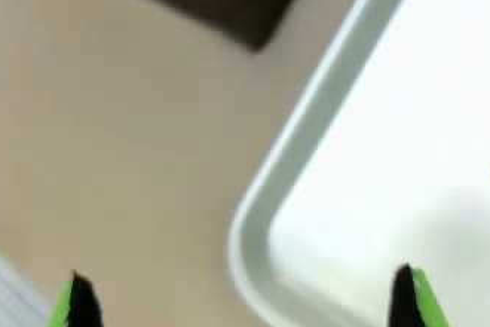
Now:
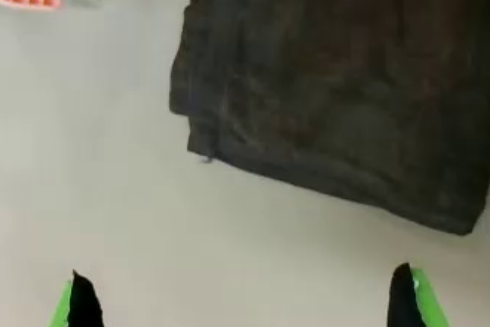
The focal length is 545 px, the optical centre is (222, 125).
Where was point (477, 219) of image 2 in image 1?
[263, 44]
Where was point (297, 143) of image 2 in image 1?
out of view
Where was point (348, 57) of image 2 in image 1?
out of view
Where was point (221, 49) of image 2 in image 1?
out of view
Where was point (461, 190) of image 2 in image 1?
[255, 18]
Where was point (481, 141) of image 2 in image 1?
out of view
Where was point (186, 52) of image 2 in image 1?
out of view
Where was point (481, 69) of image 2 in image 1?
out of view
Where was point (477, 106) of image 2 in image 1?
out of view
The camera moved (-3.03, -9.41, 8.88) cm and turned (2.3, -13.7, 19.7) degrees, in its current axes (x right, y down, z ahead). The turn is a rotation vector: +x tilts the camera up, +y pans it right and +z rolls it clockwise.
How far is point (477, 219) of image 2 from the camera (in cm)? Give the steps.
In image 1: (263, 44)
Lens distortion: too large to triangulate
Depth ≈ 21.9 cm
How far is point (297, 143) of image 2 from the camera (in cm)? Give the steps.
In image 1: out of view, so can't triangulate
Depth ≈ 26.0 cm
